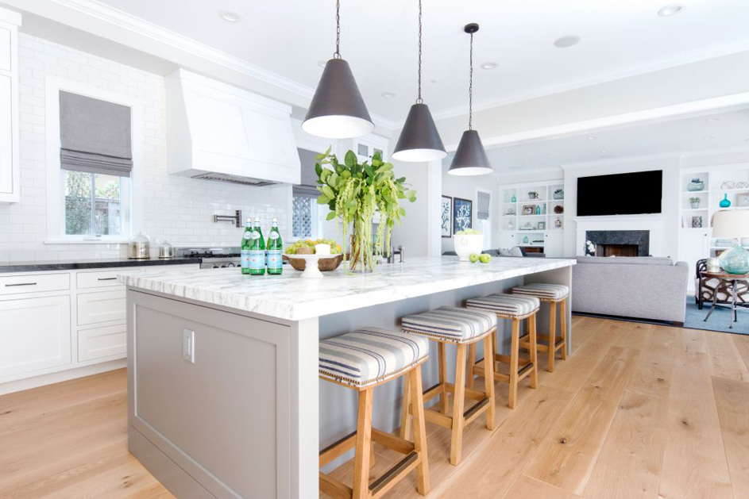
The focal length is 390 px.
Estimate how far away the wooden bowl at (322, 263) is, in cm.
181.1
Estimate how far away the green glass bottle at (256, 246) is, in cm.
167.7
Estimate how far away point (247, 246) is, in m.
1.691
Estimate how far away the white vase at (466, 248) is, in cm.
281.4
